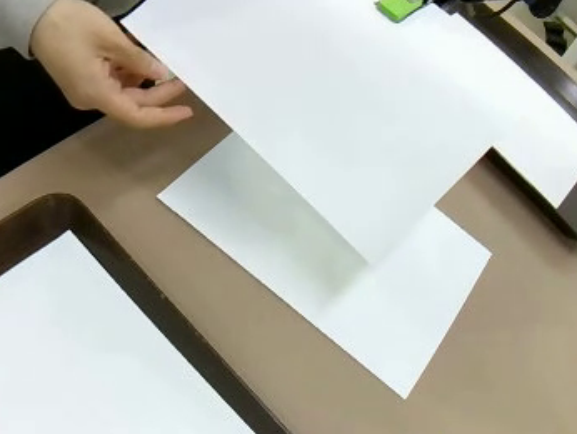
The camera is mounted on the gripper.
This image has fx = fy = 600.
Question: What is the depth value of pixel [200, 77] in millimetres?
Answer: 458 mm.

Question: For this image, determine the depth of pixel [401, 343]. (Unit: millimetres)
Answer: 548 mm.

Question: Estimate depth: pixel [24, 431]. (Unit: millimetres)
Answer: 402 mm.

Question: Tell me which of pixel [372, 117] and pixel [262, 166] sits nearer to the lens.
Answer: Pixel [372, 117].

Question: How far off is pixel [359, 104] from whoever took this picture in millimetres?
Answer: 459 mm.

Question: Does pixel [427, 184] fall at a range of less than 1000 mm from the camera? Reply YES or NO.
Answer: YES.

